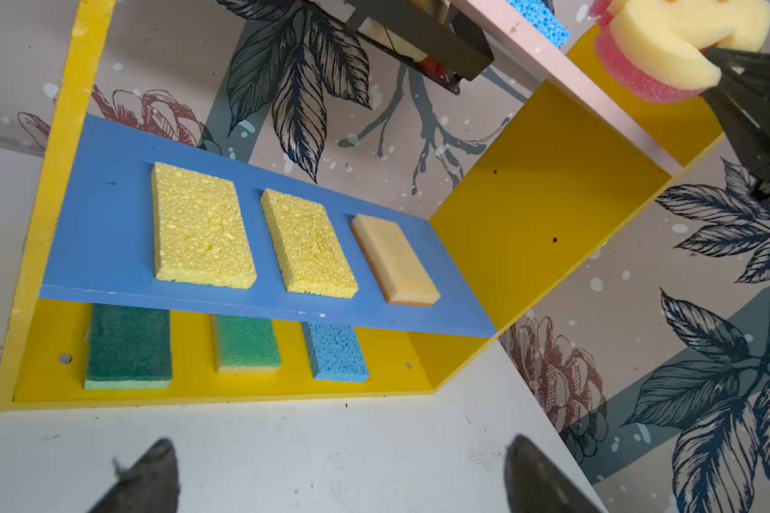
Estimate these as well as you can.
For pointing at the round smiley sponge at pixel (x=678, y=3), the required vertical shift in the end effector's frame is up.
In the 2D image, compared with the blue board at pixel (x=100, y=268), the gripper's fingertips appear lower.
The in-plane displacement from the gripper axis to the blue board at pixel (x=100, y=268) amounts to 16.5 cm to the left and 6.7 cm down.
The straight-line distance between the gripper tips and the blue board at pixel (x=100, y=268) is 25.1 cm.
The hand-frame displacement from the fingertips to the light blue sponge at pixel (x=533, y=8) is 12.4 cm to the right, 8.4 cm up and 22.8 cm forward.
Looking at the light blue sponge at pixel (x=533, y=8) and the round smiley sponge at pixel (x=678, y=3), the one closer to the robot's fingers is the light blue sponge.
